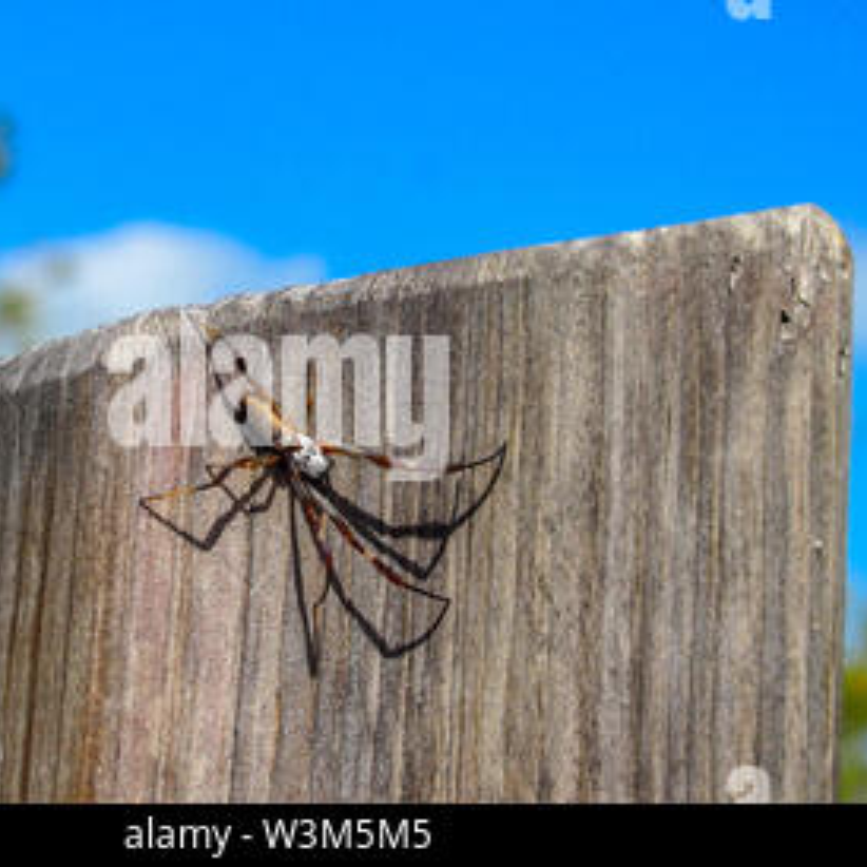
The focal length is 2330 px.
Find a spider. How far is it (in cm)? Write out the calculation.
Pixel: (324, 511)
Endpoints: (188, 321), (447, 605)
Size in pixels = sqrt((447 - 188)**2 + (605 - 321)**2) = 384 px
Real size ~ 5.4 cm
Distance = focal length * real size / size in pixels = 2330 * 5.4 / 384 = 32.8 cm
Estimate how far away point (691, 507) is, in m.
0.285
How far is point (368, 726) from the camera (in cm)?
31.4
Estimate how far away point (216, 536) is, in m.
0.336
